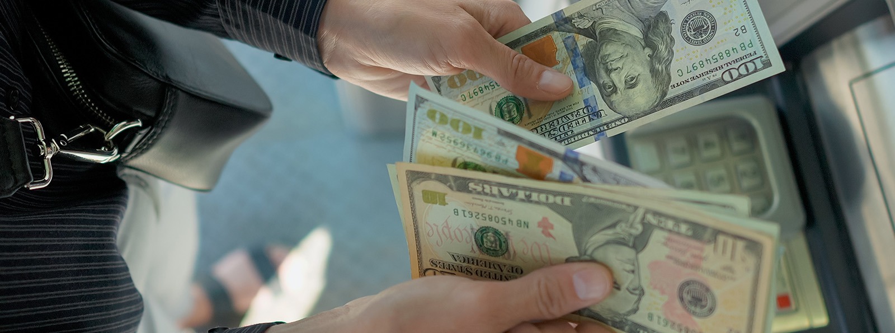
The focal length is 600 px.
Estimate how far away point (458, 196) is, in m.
0.265
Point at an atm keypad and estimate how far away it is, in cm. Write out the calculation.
Position in the image: (707, 160)
Edge pixels: (630, 142), (766, 173)
Span in pixels = sqrt((766 - 630)**2 + (173 - 142)**2) = 139 px
True span ~ 7.3 cm
Distance from the camera = focal length * true span / span in pixels = 600 * 7.3 / 139 = 31.5 cm
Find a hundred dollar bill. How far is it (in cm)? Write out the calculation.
Position in the image: (499, 146)
Edge pixels: (407, 122), (667, 187)
Span in pixels = sqrt((667 - 407)**2 + (187 - 122)**2) = 268 px
True span ~ 11.7 cm
Distance from the camera = focal length * true span / span in pixels = 600 * 11.7 / 268 = 26.2 cm
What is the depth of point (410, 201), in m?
0.275
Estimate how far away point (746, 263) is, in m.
0.224
